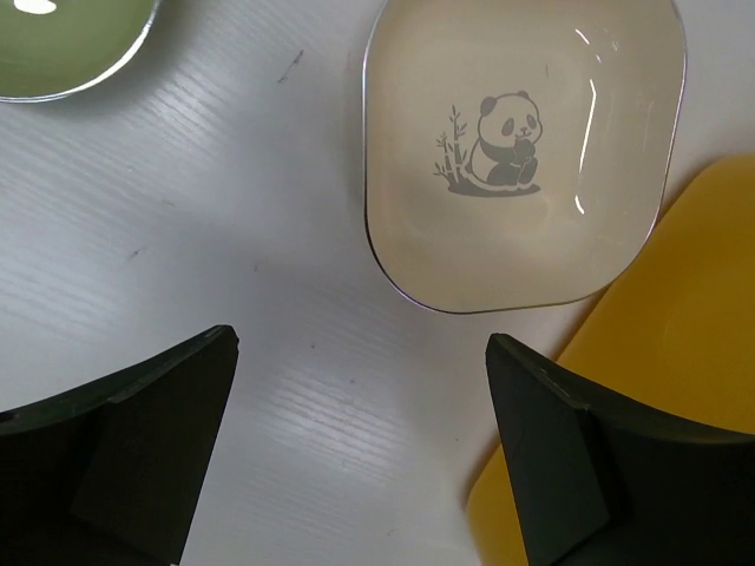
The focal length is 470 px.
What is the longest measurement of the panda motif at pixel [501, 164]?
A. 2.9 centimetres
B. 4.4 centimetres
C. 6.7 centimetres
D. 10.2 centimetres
B

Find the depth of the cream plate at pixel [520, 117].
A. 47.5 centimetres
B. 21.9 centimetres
B

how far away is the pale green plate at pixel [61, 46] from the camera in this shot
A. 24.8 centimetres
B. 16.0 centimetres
B

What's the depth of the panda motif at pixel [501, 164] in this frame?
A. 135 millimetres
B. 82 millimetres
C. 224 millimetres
C

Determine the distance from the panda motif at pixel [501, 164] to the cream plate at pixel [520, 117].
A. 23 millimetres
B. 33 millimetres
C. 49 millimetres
A

